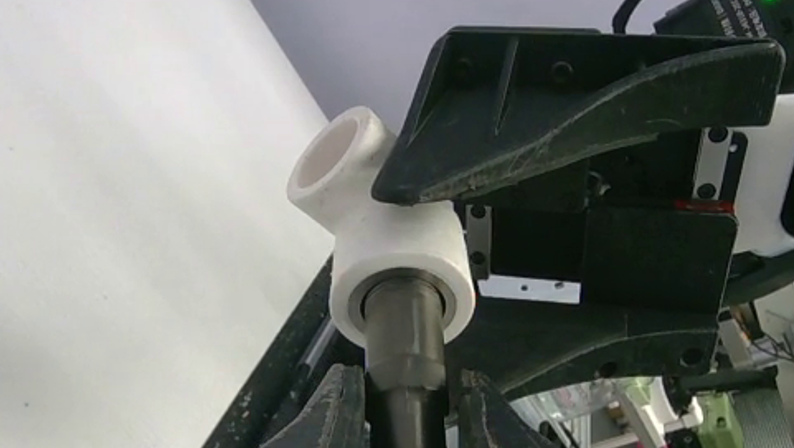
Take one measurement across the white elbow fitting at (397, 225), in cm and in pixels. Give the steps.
Physical size ≈ 3.3 cm
Endpoints: (335, 248), (451, 206)
Size in the image = √((451 - 335)² + (248 - 206)²) = 123 px
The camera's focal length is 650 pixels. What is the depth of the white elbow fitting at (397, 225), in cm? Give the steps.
Depth = focal length × physical size / size in the image = 650 × 3.3 / 123 = 17.4 cm
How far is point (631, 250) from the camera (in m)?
0.229
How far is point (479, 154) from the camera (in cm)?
16.2
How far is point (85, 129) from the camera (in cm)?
44.8
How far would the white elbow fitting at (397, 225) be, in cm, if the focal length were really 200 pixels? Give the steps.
Depth = focal length × physical size / size in the image = 200 × 3.3 / 123 = 5.4 cm
